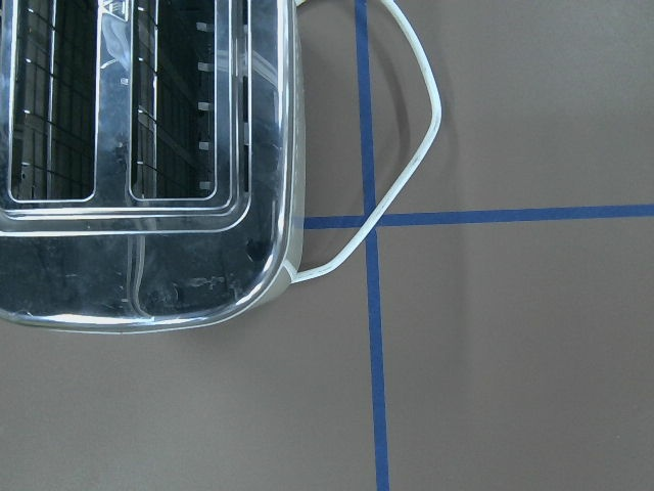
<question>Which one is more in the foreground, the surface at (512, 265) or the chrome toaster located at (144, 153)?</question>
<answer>The chrome toaster located at (144, 153).</answer>
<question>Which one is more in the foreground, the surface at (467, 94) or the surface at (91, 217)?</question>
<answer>The surface at (91, 217).</answer>
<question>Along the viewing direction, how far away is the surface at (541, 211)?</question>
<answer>About 39.6 centimetres.</answer>
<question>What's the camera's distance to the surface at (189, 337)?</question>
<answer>About 39.1 centimetres.</answer>
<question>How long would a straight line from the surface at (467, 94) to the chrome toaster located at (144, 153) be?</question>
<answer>About 28.3 centimetres.</answer>
